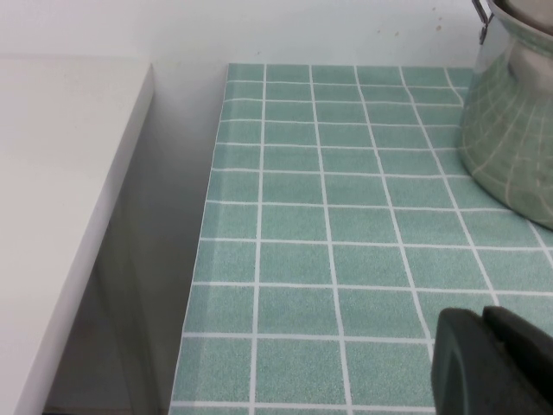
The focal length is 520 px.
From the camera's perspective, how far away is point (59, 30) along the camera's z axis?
0.552m

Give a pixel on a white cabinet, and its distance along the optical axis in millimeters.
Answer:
[60, 199], 395 millimeters

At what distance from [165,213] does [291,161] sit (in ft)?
1.055

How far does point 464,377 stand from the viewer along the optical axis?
8.4cm

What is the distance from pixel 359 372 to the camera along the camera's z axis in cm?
28.2

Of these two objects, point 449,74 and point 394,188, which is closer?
point 394,188

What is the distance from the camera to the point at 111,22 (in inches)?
21.47

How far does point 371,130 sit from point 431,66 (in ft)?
0.512

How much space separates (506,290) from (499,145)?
0.110 metres

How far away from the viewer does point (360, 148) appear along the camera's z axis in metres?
0.448

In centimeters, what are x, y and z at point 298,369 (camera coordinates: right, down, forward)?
(1.3, 8.1, 28.1)

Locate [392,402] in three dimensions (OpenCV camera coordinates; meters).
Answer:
(0.061, 0.094, 0.270)

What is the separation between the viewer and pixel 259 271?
334mm

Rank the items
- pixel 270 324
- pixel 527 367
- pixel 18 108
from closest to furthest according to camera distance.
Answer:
pixel 527 367
pixel 270 324
pixel 18 108

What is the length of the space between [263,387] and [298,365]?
23mm

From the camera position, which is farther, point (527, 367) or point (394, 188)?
point (394, 188)

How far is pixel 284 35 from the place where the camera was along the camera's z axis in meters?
0.554

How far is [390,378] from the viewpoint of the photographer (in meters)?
0.280
